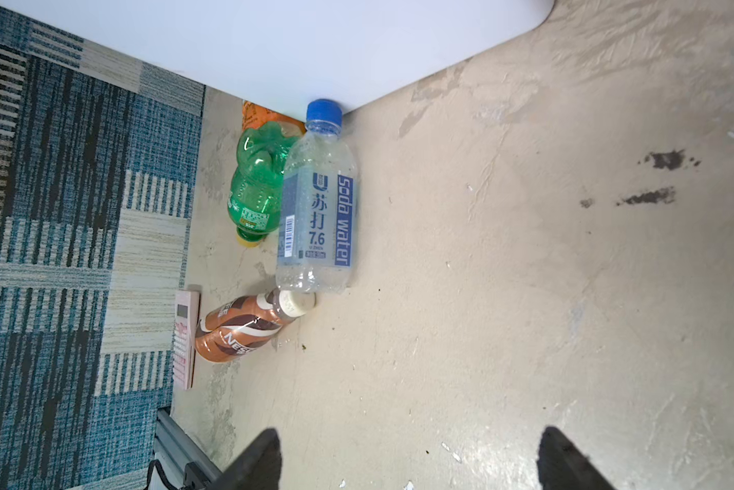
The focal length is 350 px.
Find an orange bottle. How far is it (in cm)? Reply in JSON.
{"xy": [238, 327], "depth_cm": 35.7}
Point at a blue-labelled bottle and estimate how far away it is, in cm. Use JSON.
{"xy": [317, 237], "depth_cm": 28.6}
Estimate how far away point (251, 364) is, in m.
0.436
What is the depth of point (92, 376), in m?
0.619
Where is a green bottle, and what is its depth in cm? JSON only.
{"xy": [265, 145], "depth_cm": 32.3}
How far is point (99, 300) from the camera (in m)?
0.628
